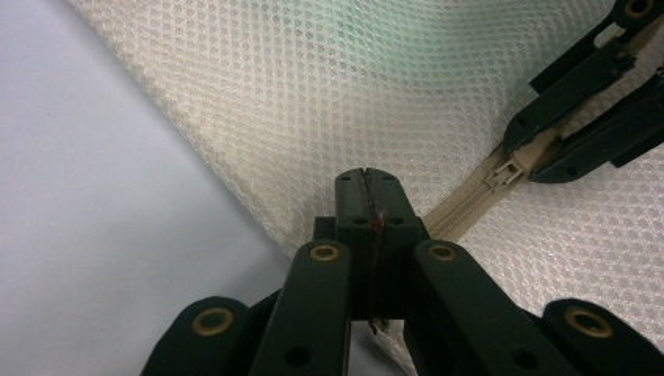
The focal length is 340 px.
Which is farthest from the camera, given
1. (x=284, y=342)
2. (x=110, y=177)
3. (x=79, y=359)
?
(x=110, y=177)

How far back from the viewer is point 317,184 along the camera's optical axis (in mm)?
105

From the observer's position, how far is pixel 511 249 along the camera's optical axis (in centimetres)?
10.1

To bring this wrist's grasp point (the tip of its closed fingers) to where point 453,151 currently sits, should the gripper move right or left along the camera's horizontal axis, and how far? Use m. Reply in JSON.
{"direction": "right", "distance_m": 0.030}

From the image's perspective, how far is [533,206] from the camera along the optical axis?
10.8 cm

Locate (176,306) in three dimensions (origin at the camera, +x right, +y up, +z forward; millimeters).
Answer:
(-46, -35, 100)

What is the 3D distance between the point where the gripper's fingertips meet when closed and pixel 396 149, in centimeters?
1.9

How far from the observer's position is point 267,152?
119 mm

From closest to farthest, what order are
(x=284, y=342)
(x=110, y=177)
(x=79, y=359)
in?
(x=284, y=342) → (x=79, y=359) → (x=110, y=177)

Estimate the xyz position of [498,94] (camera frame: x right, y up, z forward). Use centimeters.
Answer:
(6.4, 3.6, 13.0)

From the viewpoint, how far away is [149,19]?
5.08 inches

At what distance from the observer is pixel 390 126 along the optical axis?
12.8 cm

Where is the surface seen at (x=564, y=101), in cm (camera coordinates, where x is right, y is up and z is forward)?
(7.1, 2.7, 10.3)

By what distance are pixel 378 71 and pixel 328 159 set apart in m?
0.049

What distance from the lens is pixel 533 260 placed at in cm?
10.0

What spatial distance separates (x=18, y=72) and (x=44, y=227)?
65 mm

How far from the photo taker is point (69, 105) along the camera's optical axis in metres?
0.123

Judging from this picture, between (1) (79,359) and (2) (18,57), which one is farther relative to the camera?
(2) (18,57)

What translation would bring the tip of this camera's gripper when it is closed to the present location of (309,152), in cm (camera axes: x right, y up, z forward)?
(-1.8, 1.4, 0.2)

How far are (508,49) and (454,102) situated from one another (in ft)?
0.106

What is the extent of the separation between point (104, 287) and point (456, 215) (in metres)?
0.107

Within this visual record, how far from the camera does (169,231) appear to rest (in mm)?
108

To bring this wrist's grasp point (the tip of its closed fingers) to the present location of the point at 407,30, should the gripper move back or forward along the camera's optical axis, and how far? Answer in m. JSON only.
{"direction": "forward", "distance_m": 0.030}

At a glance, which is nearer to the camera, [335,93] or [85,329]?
[85,329]

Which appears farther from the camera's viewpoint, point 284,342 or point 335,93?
point 335,93

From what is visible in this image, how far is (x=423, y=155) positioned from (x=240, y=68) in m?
0.076
